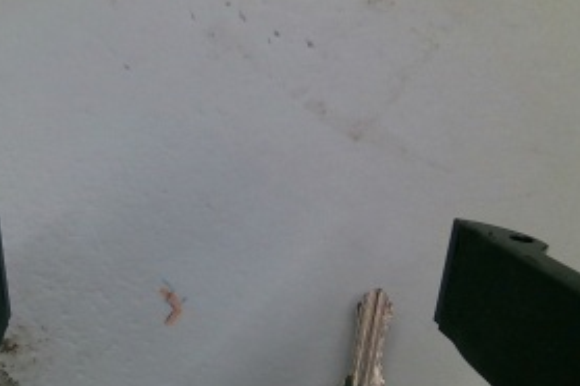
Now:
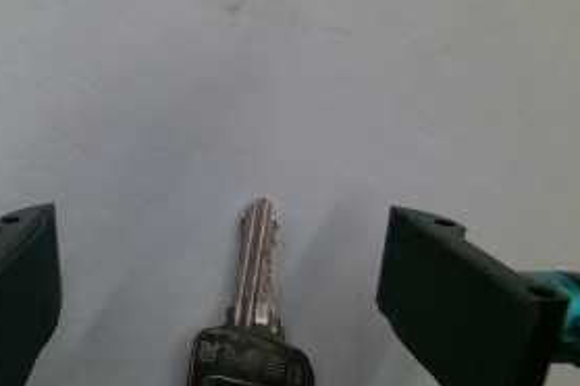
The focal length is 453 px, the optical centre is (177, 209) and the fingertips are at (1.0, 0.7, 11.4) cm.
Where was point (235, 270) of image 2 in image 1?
[352, 345]
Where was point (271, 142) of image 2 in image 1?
[383, 244]
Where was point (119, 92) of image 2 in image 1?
[260, 184]
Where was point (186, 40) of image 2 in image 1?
[317, 154]
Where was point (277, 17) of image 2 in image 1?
[390, 149]
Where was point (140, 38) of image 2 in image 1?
[280, 147]
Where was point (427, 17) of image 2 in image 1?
[512, 168]
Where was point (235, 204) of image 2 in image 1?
[351, 291]
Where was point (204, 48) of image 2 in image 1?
[331, 163]
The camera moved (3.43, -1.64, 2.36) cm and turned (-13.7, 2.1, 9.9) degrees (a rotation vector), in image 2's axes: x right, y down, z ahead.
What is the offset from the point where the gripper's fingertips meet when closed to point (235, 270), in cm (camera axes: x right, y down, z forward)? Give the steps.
Same point in image 1: (352, 345)
Lens distortion: small
With the camera's turn undone = (352, 345) rotated by (13.7, -2.1, -9.9) degrees = (338, 204)
Shift in x = 338 - 235 = 103 px
Pixels from centre = 338 - 177 = 161 px
Depth = (focal length * move right - pixels from centre * move ahead) / shift = (453 * 3.43 - 161 * 2.36) / 103 = (1553.79 - 379.96) / 103 = 1173.83 / 103 = 11.4 cm
Right of the camera = (x - centre x) * depth / focal length = (235 - 177) * 11.4 / 453 = 1.5 cm
Down from the camera = (y - centre y) * depth / focal length = (270 - 209) * 11.4 / 453 = 1.5 cm
From the fingertips = (right, down, depth) - fingertips = (1.5, 1.5, 11.4) - (1.0, 0.7, 11.4) = (0.5, 0.8, 0.0) cm
Between the fingers? yes
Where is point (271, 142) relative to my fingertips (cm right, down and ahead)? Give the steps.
Same point in image 1: (383, 244)
Lens distortion: small
With the camera's turn undone = (383, 244) rotated by (13.7, -2.1, -9.9) degrees = (361, 101)
Shift in x = 361 - 271 = 90 px
Pixels from centre = 361 - 177 = 184 px
Depth = (focal length * move right - pixels from centre * move ahead) / shift = (453 * 3.43 - 184 * 2.36) / 90 = (1553.79 - 434.24) / 90 = 1119.55 / 90 = 12.4 cm
Right of the camera = (x - centre x) * depth / focal length = (271 - 177) * 12.4 / 453 = 2.6 cm
Down from the camera = (y - centre y) * depth / focal length = (142 - 209) * 12.4 / 453 = -1.8 cm
From the fingertips = (right, down, depth) - fingertips = (2.6, -1.8, 12.4) - (1.0, 0.7, 11.4) = (1.6, -2.5, 1.0) cm
Between the fingers? no
